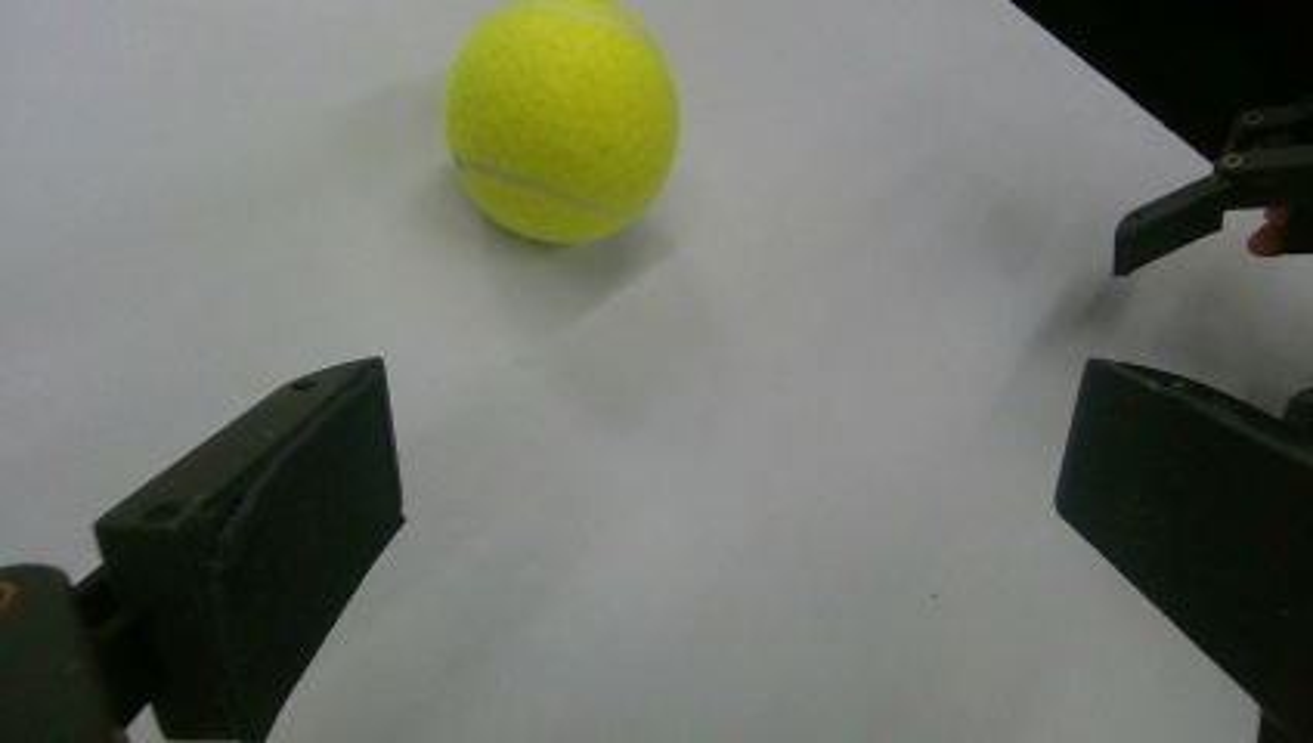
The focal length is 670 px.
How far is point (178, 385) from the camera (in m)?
0.160
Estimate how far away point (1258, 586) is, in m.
0.069
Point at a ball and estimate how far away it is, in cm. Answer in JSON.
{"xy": [565, 122], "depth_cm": 16.2}
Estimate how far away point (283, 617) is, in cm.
6.8
